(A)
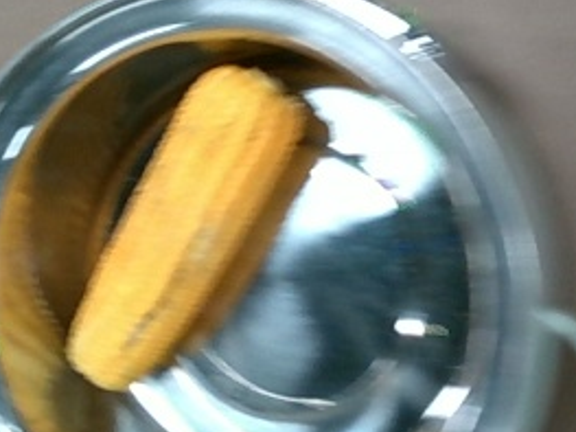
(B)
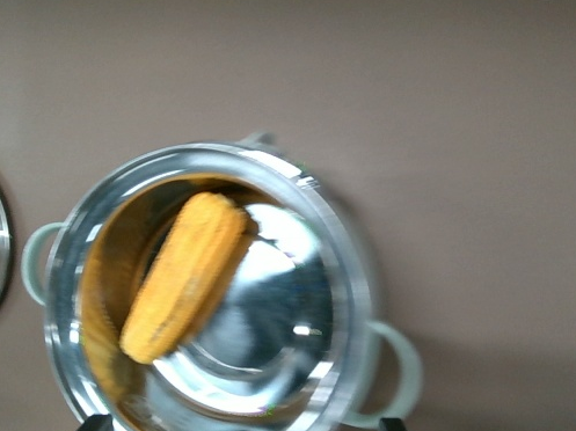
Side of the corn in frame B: left.
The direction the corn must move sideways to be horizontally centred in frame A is right.
